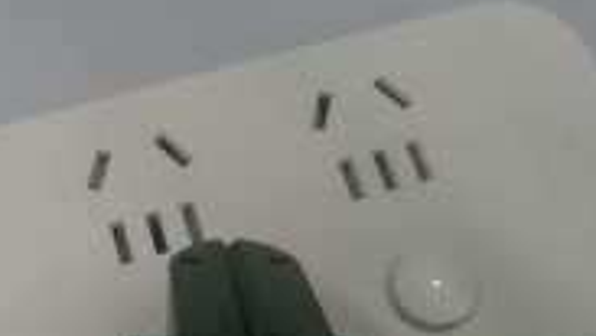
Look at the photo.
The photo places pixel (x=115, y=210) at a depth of 11.8 cm.
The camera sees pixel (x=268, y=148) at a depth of 12.8 cm.
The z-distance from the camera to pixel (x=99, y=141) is 12.3 cm.
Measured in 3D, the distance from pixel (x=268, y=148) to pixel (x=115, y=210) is 2.9 cm.
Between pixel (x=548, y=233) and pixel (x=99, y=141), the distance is 7.9 cm.
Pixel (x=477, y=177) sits 13.2 cm from the camera.
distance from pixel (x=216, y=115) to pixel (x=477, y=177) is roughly 4.7 cm
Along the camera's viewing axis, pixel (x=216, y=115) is 12.9 cm out.
